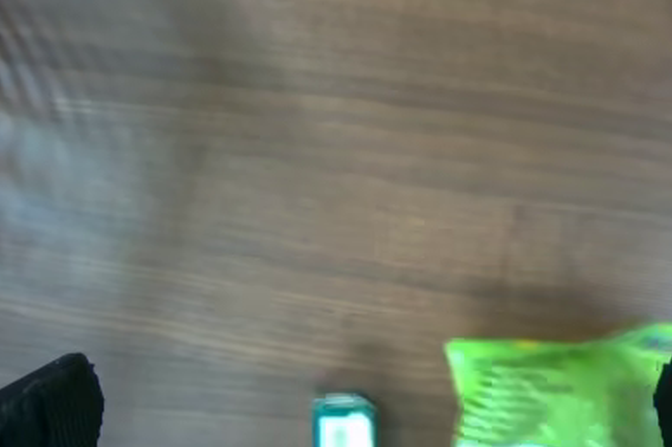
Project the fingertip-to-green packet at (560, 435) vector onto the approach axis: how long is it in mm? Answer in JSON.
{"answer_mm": 103}

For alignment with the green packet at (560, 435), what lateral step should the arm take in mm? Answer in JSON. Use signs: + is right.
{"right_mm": 79}

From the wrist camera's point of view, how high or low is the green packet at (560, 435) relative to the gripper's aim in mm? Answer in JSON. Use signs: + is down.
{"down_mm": 136}

